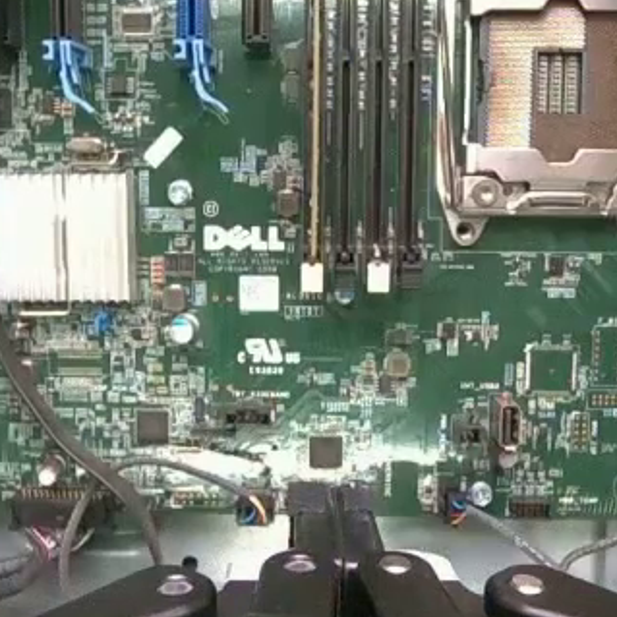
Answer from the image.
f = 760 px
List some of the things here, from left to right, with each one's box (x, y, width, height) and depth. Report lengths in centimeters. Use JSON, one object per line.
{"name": "blue plastic clip", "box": [43, 39, 54, 77], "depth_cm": 23.5}
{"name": "gray cable", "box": [58, 456, 193, 140], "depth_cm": 25.0}
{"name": "blue plastic clip", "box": [174, 37, 54, 79], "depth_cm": 23.2}

